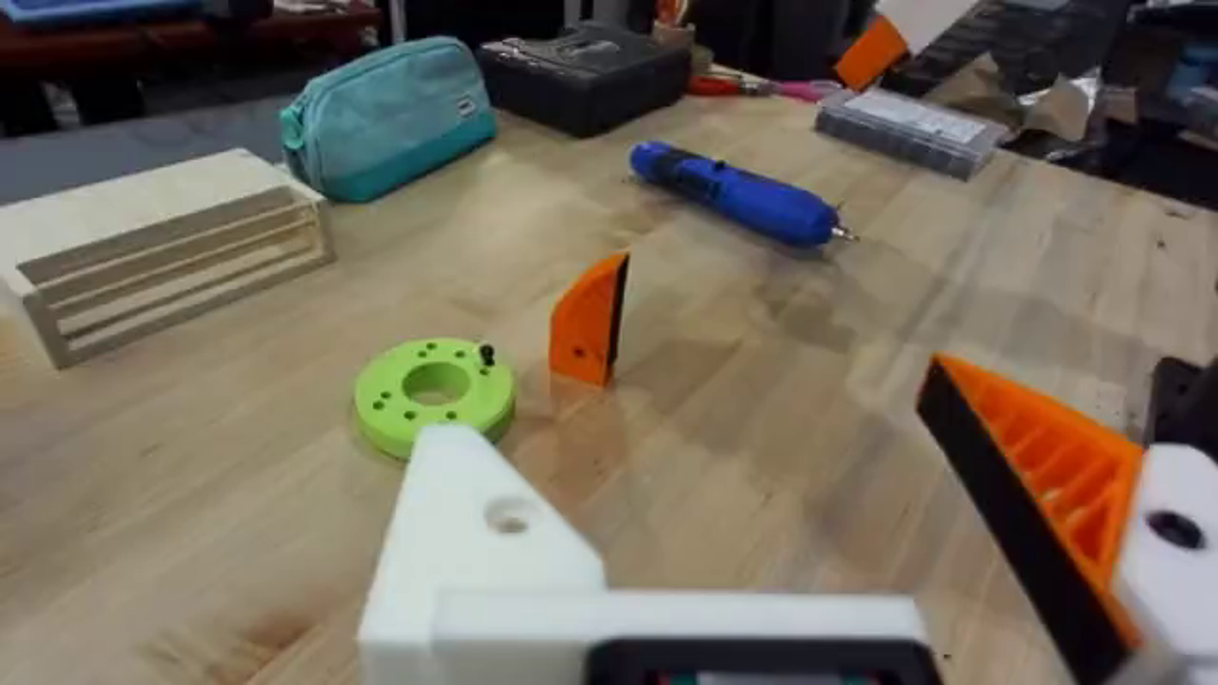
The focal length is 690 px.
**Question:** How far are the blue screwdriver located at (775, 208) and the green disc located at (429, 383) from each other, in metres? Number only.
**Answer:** 0.336

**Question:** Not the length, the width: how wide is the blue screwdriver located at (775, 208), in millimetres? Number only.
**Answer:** 42

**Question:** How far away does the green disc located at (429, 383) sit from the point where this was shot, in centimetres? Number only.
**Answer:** 41.0

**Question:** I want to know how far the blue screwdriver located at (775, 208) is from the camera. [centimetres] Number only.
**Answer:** 58.7

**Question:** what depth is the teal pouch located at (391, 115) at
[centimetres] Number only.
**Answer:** 60.2

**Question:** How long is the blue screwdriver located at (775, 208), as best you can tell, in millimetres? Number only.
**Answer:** 222

